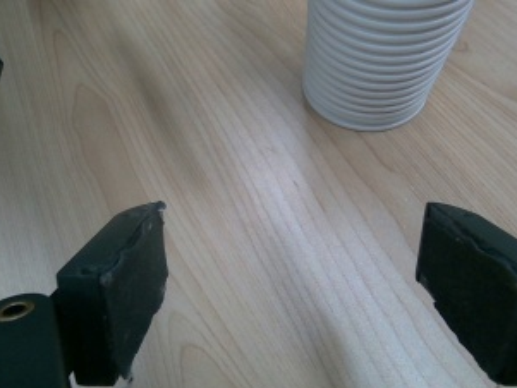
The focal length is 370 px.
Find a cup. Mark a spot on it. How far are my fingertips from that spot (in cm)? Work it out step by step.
Where the fingertips would meet: pixel (291, 227), depth ≈ 11.2 cm
Cup: pixel (380, 42), depth ≈ 15.4 cm
Ahead = object depth − fingertip depth = 15.4 − 11.2 = 4.2 cm
Right of the fingertips ≈ 4.0 cm
Down from the fingertips ≈ -7.5 cm
Straight-line distance = √(ahead² + right² + down²) = √(4.2² + 4.0² + (-7.5)²) = 9.5 cm
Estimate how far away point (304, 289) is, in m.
0.169
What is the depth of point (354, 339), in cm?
15.9
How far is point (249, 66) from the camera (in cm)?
23.2
